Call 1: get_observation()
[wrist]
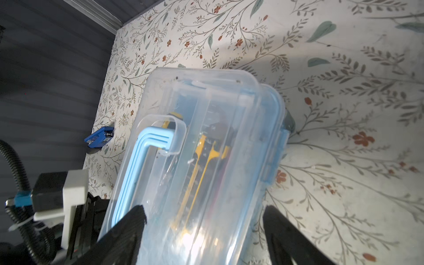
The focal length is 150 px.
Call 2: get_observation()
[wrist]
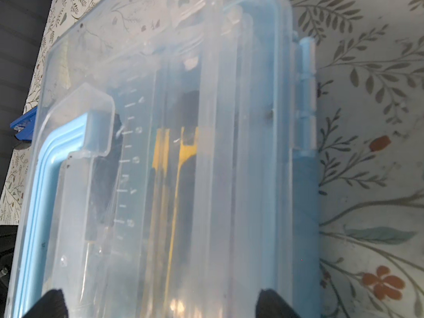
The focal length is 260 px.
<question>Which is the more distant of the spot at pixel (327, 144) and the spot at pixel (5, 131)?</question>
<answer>The spot at pixel (5, 131).</answer>
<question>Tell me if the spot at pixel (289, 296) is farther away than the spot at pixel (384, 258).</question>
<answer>No.</answer>
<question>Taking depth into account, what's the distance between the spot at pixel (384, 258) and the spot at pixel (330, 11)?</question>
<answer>14.4 centimeters.</answer>
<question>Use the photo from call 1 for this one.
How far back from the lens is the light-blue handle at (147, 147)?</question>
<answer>15.5 centimeters.</answer>
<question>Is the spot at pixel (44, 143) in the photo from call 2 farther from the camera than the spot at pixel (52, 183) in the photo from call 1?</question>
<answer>No.</answer>
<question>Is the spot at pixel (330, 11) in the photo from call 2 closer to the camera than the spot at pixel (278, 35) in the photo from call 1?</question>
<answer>Yes.</answer>
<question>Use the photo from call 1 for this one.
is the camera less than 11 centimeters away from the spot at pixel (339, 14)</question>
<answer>No.</answer>
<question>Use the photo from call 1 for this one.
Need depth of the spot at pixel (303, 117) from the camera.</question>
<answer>18.6 centimeters.</answer>
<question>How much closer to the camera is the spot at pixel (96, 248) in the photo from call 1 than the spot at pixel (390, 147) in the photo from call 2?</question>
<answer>10.1 centimeters.</answer>
